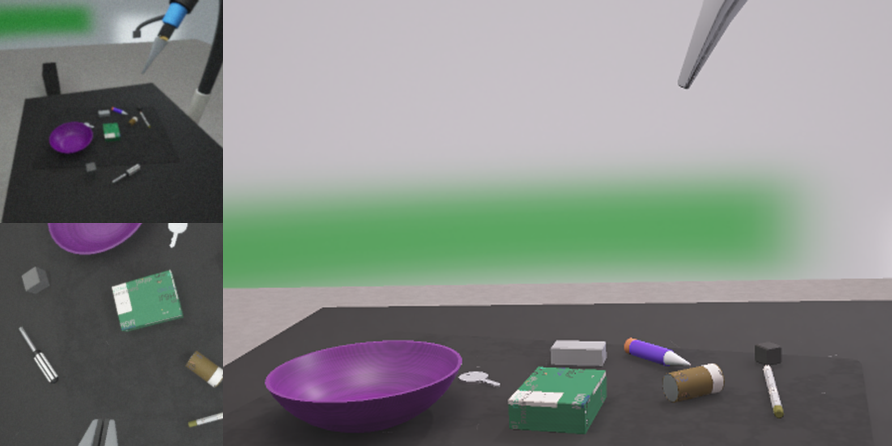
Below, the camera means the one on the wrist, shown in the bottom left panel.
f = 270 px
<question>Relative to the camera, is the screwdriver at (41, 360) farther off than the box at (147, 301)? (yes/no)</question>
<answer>Yes.</answer>
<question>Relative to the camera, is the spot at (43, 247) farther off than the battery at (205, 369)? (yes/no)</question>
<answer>Yes.</answer>
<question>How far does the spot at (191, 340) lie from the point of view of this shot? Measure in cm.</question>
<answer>36 centimetres.</answer>
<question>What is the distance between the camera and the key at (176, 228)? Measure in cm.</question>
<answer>38 centimetres.</answer>
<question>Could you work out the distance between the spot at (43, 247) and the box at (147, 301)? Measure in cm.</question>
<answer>23 centimetres.</answer>
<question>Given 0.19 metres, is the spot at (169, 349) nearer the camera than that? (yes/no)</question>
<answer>No.</answer>
